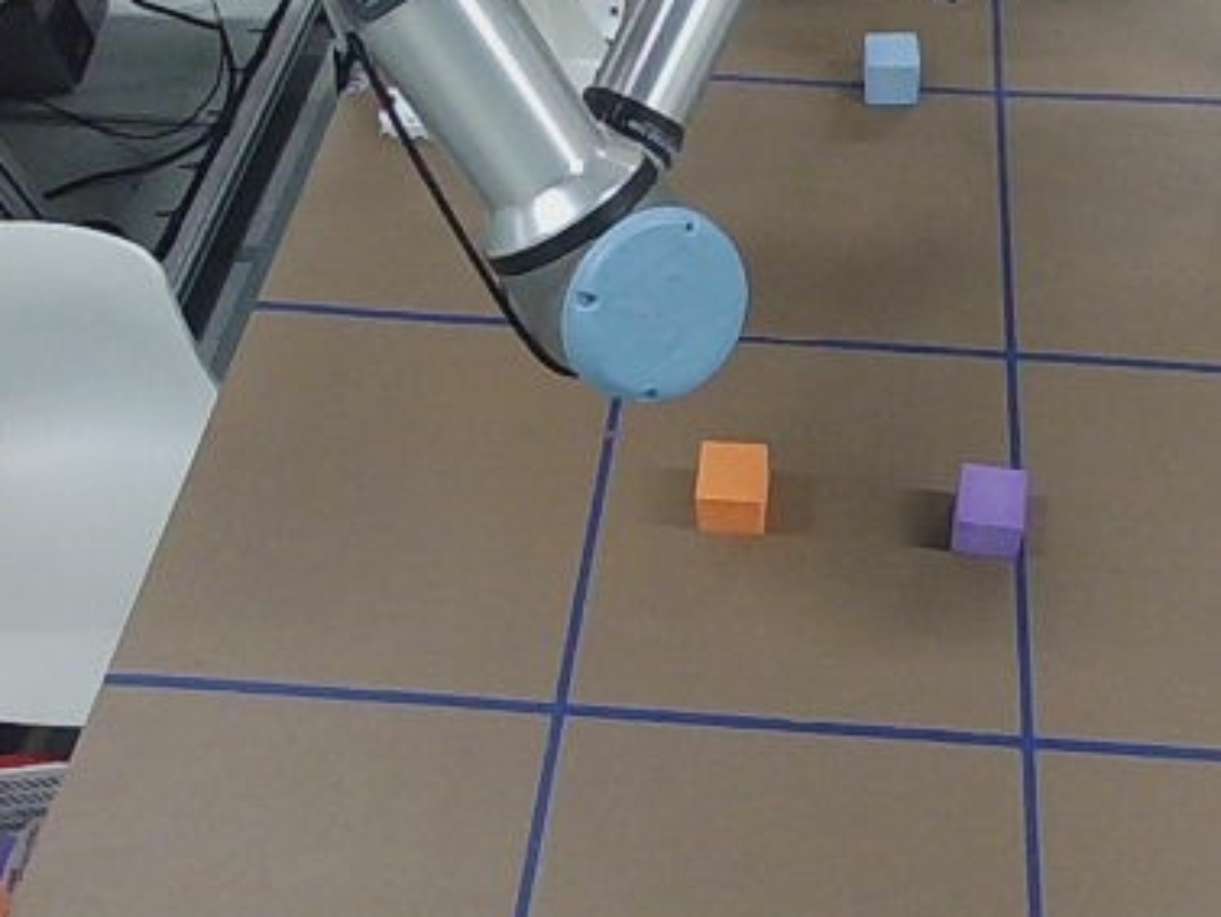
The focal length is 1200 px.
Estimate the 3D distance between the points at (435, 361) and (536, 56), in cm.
62.6
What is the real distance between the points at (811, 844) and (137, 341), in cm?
107.1
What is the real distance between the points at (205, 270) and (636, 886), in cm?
177.9
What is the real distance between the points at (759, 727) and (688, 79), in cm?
53.4
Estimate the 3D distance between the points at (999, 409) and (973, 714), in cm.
31.4
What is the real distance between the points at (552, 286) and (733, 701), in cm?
47.4
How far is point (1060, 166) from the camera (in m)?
1.39
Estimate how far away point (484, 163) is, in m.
0.67
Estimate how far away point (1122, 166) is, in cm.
139.2
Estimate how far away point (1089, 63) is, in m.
1.50
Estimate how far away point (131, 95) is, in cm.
248.8
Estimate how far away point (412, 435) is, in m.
1.18
